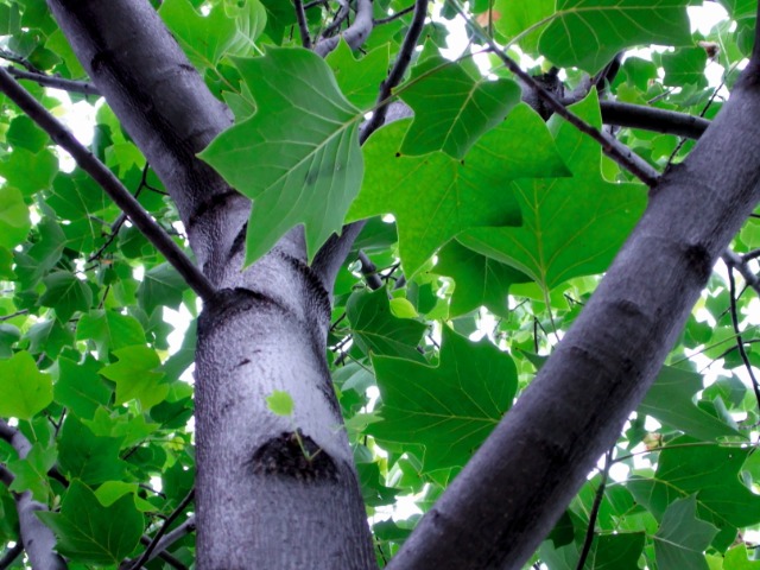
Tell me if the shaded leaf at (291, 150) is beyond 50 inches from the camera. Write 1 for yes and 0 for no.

0

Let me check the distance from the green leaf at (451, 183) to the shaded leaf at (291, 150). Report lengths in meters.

0.115

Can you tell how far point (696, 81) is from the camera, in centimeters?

144.7

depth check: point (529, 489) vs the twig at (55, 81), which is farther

twig at (55, 81)

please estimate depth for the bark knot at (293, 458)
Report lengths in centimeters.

63.5

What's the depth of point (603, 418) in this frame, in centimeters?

57.2

